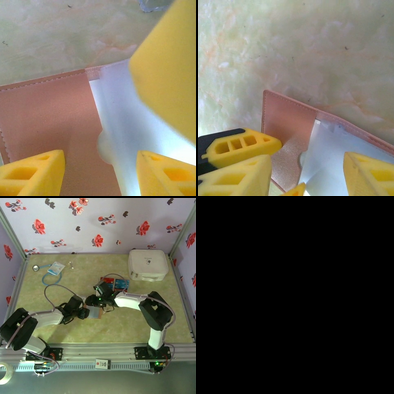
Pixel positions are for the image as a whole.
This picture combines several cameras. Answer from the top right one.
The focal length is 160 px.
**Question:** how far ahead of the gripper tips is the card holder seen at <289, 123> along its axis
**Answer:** 6.4 cm

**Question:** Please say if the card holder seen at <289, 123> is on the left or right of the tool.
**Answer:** left

